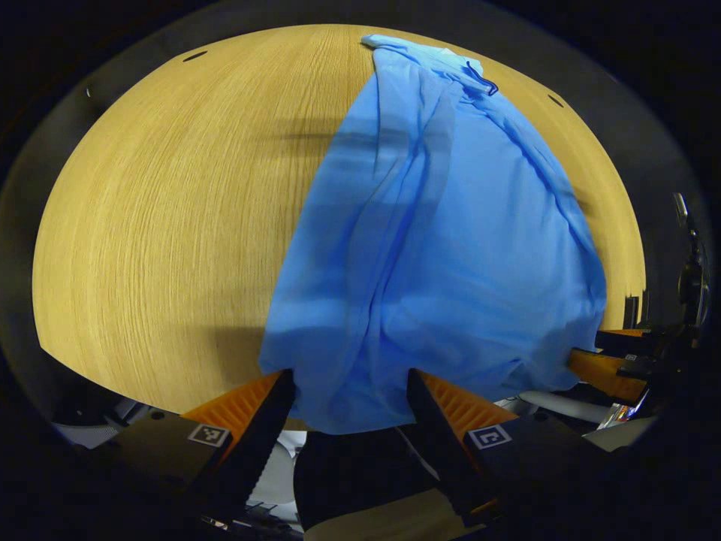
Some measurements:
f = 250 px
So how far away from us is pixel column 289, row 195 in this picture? Looking through the camera, pixel column 289, row 195 is about 15.8 cm away.
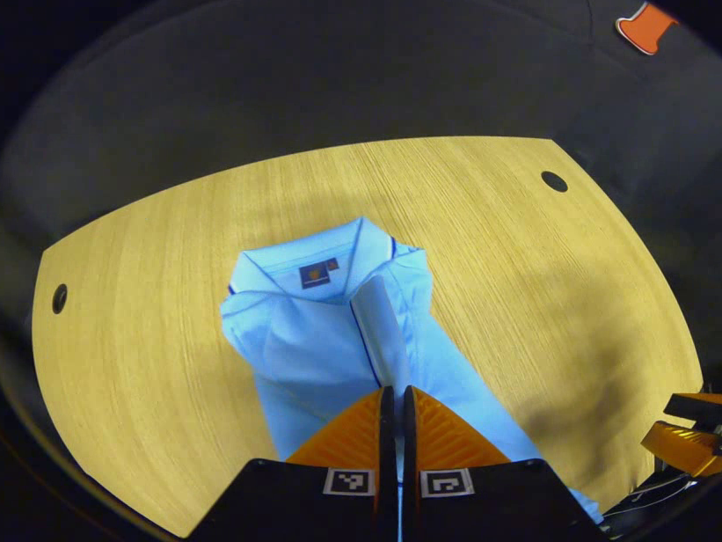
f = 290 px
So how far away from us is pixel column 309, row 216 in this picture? Looking through the camera, pixel column 309, row 216 is about 33.6 cm away.
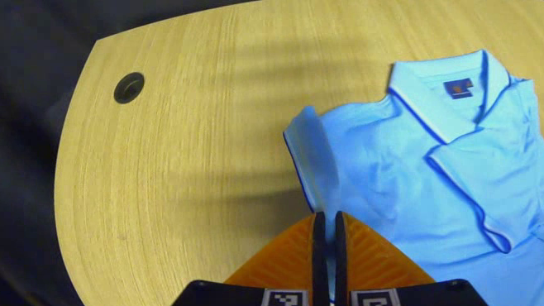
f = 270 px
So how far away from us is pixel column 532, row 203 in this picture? Looking through the camera, pixel column 532, row 203 is about 18.5 cm away.
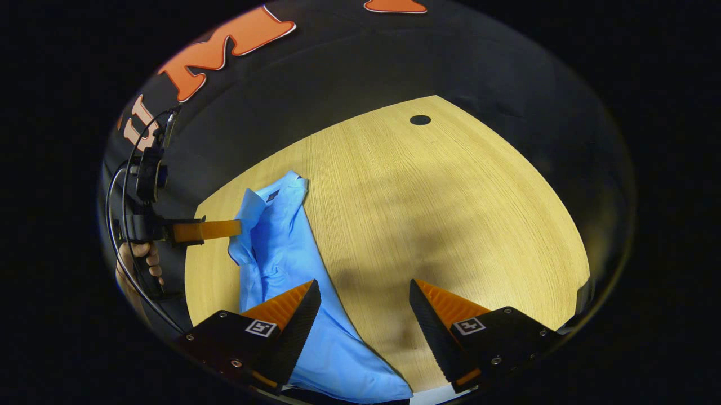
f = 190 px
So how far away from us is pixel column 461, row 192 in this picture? Looking through the camera, pixel column 461, row 192 is about 24.3 cm away.
